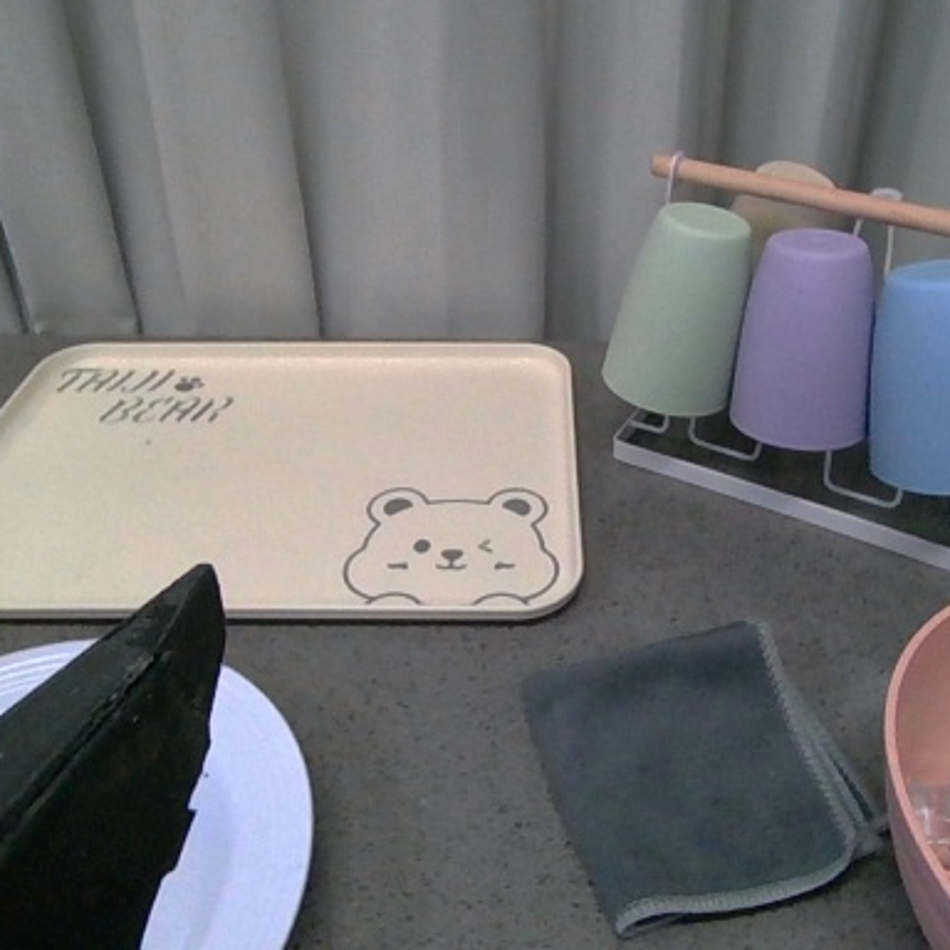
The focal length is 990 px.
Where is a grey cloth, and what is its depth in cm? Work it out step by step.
Pixel: (706, 790)
Opposite edges: (561, 821), (823, 730)
Apparent size = √((823 − 561)² + (821 − 730)²) = 277 px
True size ≈ 12.3 cm
Depth = focal length × true size ÷ apparent size = 990 × 12.3 ÷ 277 = 44.0 cm
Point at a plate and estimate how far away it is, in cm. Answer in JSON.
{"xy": [233, 889], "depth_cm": 35.8}
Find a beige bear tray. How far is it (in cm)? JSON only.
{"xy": [355, 481], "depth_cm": 61.4}
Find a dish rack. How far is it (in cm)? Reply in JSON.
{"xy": [827, 491], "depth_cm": 59.2}
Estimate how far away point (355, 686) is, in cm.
47.2
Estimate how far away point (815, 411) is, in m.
0.533
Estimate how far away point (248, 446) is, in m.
0.647
